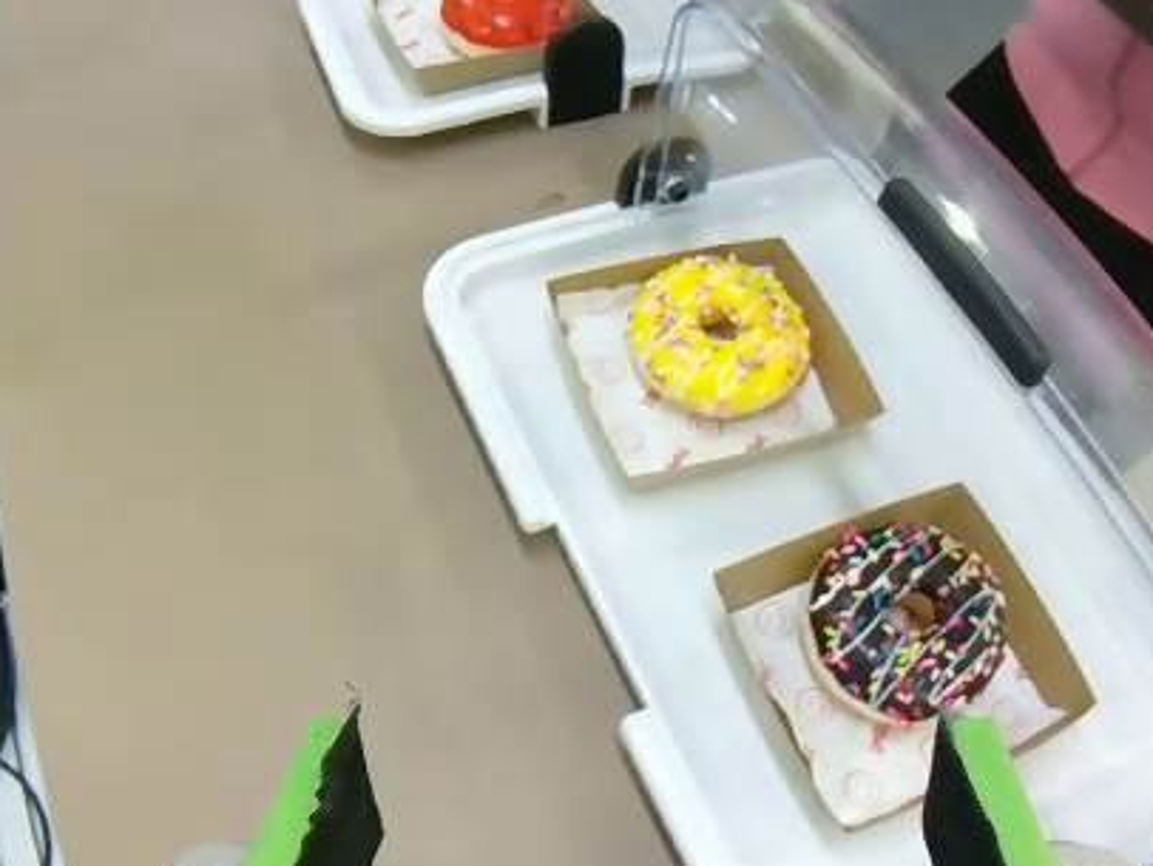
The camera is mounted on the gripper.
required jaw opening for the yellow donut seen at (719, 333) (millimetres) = 93
